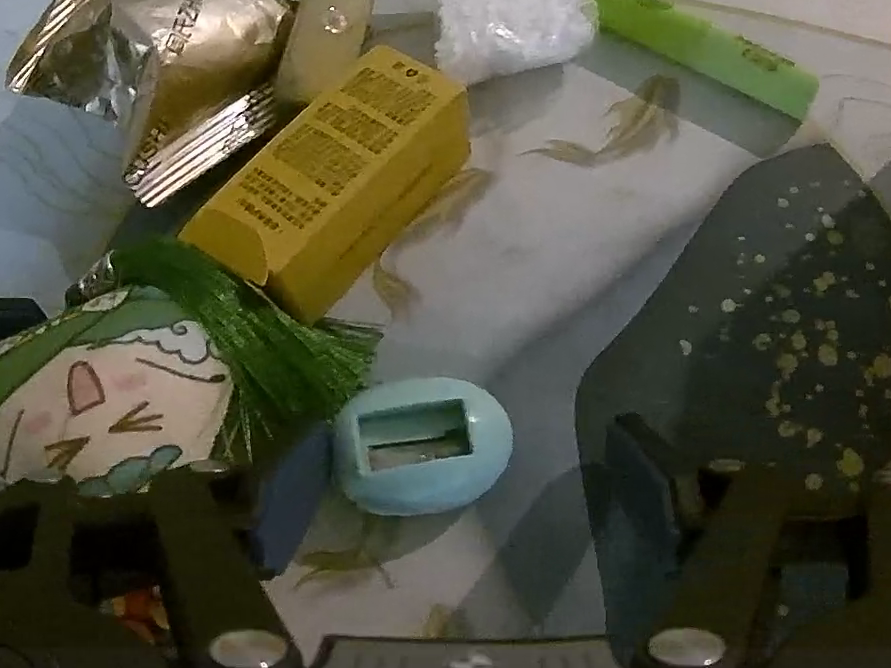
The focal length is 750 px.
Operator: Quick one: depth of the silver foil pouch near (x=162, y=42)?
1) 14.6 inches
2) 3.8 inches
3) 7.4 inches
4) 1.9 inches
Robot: 3
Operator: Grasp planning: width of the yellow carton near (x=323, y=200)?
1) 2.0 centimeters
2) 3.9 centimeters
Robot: 2
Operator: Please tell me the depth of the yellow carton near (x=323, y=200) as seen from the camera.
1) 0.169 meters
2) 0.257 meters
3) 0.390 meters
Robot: 1
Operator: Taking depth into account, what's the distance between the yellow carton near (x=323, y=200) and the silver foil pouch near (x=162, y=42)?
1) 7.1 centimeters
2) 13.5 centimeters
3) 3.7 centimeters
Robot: 1
